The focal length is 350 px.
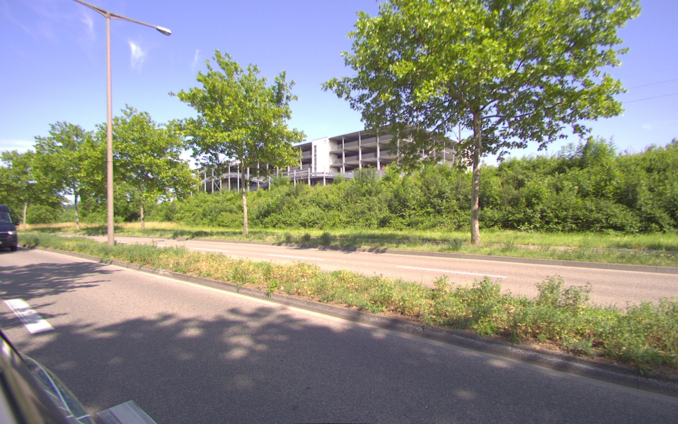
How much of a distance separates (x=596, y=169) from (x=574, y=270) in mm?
18238

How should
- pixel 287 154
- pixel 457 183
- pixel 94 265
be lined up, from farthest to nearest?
1. pixel 457 183
2. pixel 287 154
3. pixel 94 265

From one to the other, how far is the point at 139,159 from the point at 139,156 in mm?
1909

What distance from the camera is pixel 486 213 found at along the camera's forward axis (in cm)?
2421

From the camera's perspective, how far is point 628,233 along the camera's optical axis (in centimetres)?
1826

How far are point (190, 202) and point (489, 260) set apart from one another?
64.2 m

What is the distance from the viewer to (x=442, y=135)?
15.7m

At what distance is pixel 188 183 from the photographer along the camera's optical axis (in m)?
34.7

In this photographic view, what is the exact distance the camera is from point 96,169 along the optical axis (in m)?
31.4

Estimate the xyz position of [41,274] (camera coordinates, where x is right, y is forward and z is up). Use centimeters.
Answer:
(-845, 1020, -177)

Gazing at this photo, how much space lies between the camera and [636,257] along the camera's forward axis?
939cm

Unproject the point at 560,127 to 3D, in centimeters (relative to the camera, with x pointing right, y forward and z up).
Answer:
(887, 1380, 316)

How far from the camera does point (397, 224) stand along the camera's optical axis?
28557 mm

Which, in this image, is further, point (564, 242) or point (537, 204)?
point (537, 204)

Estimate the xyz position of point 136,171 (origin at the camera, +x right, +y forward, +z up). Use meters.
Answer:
(-19.59, 35.06, 3.78)

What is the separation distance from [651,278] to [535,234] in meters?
12.4

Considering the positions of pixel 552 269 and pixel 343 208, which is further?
pixel 343 208

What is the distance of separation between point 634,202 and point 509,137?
33.9 feet

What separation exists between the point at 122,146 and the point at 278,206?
632 inches

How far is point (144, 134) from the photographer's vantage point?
3203cm

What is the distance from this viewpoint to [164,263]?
10.1m

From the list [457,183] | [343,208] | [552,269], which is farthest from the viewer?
[343,208]

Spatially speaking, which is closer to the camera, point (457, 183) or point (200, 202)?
point (457, 183)
